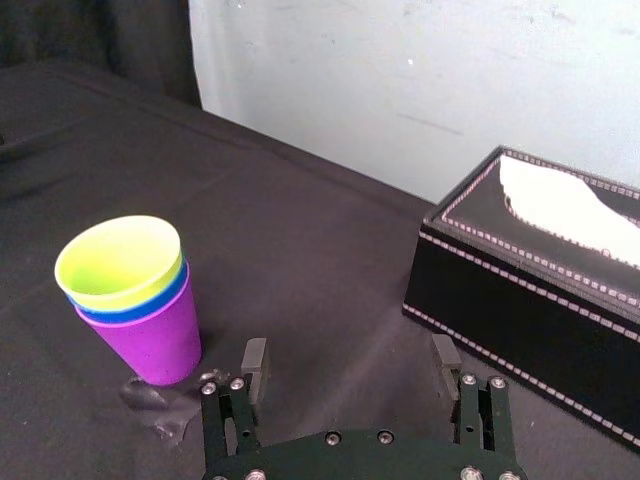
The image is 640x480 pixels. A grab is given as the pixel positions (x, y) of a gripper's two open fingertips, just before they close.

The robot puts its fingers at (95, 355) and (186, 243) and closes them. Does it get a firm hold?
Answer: Yes

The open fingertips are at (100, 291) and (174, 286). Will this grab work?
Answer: No

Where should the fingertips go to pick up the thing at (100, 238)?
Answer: [[58, 324], [204, 260]]

